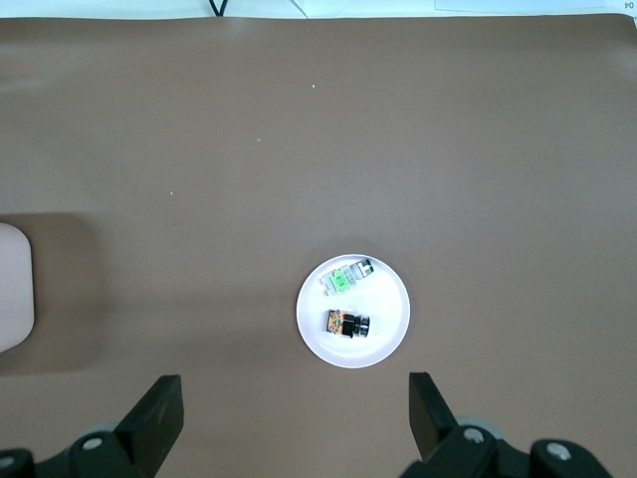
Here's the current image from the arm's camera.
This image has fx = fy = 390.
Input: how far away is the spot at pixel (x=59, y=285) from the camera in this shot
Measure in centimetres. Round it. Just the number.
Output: 62
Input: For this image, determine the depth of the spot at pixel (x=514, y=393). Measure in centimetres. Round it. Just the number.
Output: 65
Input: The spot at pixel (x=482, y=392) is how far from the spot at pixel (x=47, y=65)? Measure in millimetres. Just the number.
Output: 902
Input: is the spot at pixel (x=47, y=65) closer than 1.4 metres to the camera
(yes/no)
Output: Yes
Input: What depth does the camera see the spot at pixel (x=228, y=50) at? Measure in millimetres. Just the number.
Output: 634
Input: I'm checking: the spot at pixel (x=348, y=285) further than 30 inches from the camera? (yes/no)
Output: No
